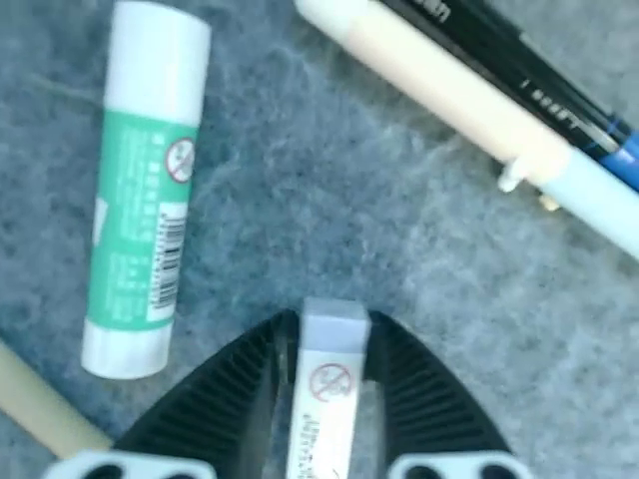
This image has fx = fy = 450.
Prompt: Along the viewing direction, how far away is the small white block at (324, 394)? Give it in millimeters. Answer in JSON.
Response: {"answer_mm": 106}

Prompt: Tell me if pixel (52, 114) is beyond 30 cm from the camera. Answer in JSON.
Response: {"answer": false}

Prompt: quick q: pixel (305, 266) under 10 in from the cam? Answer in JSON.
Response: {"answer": true}

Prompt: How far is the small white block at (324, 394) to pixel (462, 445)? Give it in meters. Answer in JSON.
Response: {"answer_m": 0.035}

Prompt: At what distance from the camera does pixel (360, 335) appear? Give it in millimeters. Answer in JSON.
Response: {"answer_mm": 104}

